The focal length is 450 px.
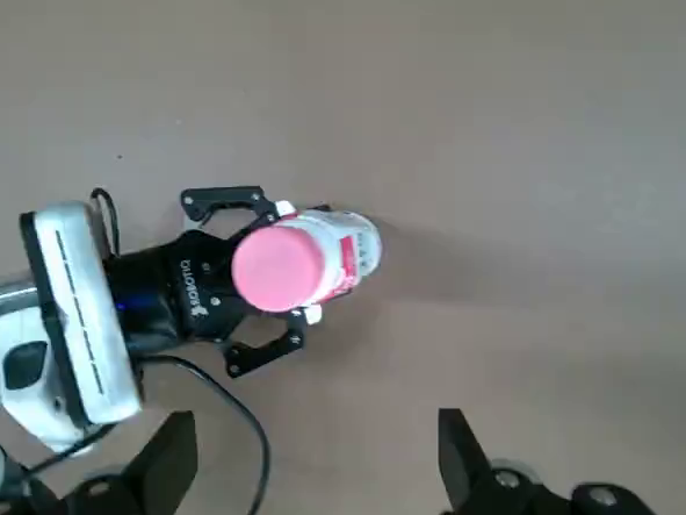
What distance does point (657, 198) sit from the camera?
0.363 meters

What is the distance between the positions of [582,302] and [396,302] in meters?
0.157

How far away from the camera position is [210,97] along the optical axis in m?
0.418

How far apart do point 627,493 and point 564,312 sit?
31.8 centimetres

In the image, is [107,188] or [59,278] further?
[107,188]

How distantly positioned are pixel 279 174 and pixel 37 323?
0.223 metres

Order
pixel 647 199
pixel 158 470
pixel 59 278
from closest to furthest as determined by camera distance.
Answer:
pixel 158 470, pixel 59 278, pixel 647 199

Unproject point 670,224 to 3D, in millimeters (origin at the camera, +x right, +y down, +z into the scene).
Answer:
(268, -27, 363)

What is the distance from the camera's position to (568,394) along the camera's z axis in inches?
15.19

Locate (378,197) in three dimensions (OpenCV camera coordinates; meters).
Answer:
(0.032, -0.053, 0.399)

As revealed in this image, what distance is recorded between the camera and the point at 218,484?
0.445 meters

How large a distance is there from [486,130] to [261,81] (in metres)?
0.205

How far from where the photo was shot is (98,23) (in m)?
0.432

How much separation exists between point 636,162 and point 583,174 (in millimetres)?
42

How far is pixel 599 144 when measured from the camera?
0.367 metres

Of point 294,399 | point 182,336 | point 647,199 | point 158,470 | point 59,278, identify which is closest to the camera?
point 158,470

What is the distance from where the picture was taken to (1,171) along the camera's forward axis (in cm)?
46.1

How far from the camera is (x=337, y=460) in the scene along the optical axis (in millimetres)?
423

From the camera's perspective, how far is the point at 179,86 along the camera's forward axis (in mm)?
423

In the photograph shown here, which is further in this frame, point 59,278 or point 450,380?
point 450,380

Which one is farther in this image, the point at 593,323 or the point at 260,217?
the point at 593,323

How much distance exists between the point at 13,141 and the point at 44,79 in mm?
71

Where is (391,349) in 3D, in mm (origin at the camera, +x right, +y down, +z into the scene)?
(44, 83, 408)
